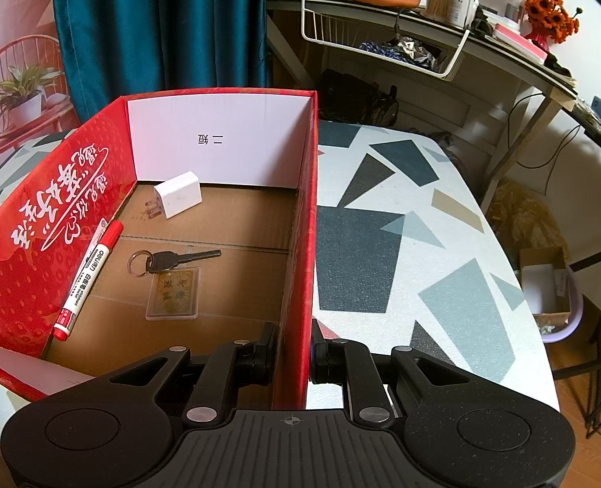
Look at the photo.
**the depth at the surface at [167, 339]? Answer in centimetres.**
21.2

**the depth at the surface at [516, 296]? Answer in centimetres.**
28.4

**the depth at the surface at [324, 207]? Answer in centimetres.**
34.9

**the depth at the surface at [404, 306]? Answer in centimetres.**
26.3

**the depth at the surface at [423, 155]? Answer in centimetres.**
48.1

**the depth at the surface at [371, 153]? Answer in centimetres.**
45.6

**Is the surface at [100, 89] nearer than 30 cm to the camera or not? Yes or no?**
No.

